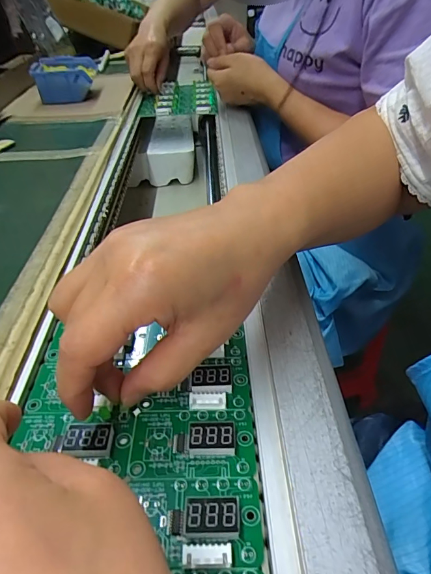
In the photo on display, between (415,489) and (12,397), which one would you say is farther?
(415,489)

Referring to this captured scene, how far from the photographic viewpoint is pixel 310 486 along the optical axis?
0.17m

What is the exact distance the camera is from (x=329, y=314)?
63.8 cm

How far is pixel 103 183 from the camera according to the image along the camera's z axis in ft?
1.44

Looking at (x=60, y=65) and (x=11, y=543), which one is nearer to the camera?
(x=11, y=543)

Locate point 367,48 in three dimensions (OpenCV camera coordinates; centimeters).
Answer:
(17.0, -26.7, 44.4)

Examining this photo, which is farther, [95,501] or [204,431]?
[204,431]

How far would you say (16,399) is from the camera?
0.22m

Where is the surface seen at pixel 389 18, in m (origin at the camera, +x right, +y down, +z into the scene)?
(0.182, -0.280, 0.414)

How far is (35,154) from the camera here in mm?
497

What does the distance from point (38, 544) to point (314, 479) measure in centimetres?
12.4

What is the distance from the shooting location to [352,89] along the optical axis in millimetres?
524

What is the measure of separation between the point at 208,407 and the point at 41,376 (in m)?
0.10

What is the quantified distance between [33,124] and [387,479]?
64.1 centimetres

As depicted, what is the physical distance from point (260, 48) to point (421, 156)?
0.39 m

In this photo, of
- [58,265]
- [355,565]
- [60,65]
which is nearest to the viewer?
[355,565]

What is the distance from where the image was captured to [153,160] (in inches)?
26.04

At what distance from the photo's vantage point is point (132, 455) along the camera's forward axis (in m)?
0.20

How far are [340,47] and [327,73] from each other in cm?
4.0

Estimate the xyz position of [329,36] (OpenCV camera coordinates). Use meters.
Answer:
(0.139, -0.306, 0.484)

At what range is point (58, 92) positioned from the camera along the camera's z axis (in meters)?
0.68

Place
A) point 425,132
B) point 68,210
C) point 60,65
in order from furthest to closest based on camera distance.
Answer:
point 60,65 → point 68,210 → point 425,132

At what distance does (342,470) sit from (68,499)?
12.4 centimetres
